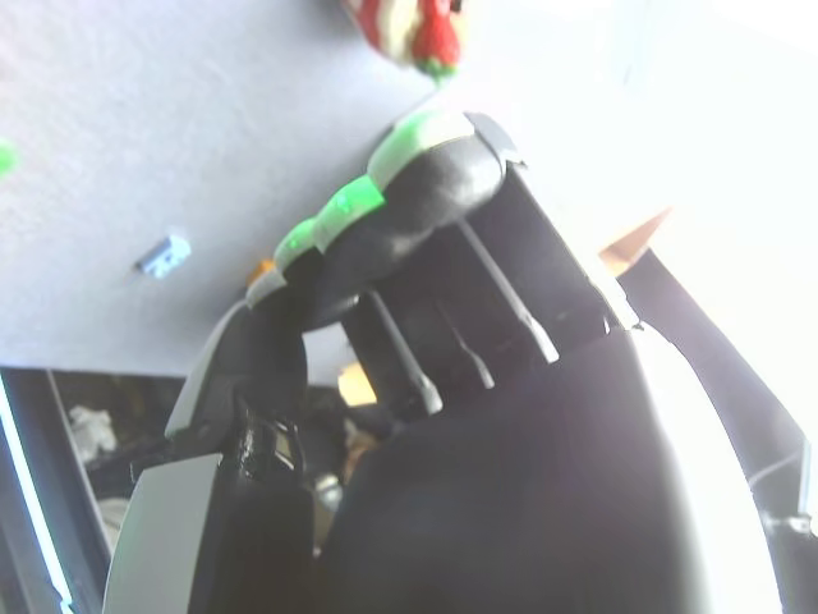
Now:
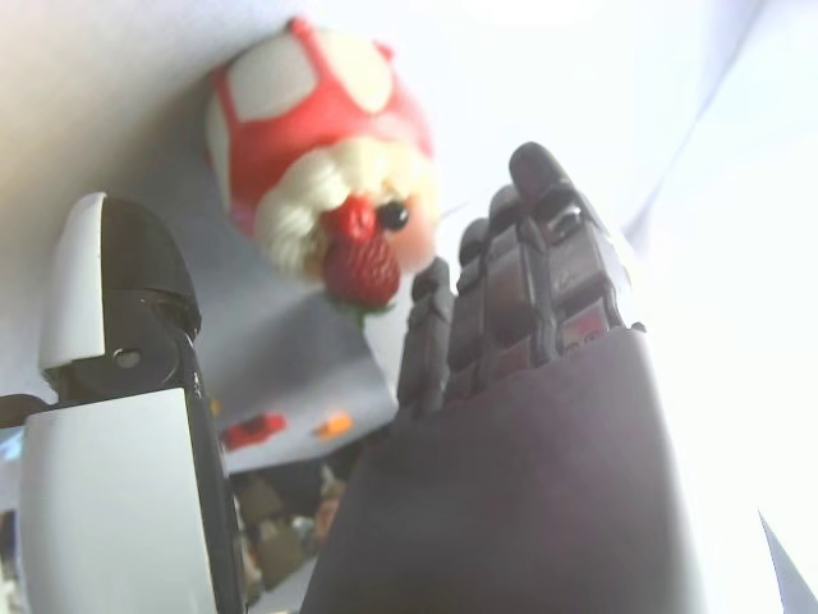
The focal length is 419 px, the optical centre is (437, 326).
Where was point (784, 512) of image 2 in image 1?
[760, 353]
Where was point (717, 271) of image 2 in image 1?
[682, 135]
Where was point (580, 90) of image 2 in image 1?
out of view
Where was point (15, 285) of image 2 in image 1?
[207, 85]
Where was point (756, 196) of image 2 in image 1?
[701, 52]
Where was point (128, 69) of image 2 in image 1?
out of view
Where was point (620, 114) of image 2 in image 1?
out of view
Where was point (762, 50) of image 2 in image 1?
out of view
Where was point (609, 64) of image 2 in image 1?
out of view
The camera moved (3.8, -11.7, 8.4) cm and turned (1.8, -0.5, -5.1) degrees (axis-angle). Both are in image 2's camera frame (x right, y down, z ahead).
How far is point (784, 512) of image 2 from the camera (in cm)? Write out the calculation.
Same point in image 1: (760, 353)
Lens distortion: small
Without the rotation = (760, 353) rotated by (-1.8, 0.5, 5.1) degrees = (763, 396)
Shift in y = 396 - 512 = -116 px
Pixels from centre = 396 - 326 = 70 px
Depth = (focal length * move down - pixels from centre * move ahead) / shift = (419 * (-11.7) - 70 * 8.4) / (-116) = (-4902.3 - 588) / (-116) = -5490.3 / (-116) = 47.3 cm
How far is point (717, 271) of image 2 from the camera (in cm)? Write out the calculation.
Same point in image 1: (682, 135)
Lens distortion: small
Without the rotation = (682, 135) rotated by (-1.8, 0.5, 5.1) degrees = (699, 172)
Shift in y = 172 - 271 = -99 px
Pixels from centre = 172 - 326 = -154 px
Depth = (focal length * move down - pixels from centre * move ahead) / shift = (419 * (-11.7) - (-154) * 8.4) / (-99) = (-4902.3 - (-1293.6)) / (-99) = -3608.7 / (-99) = 36.5 cm
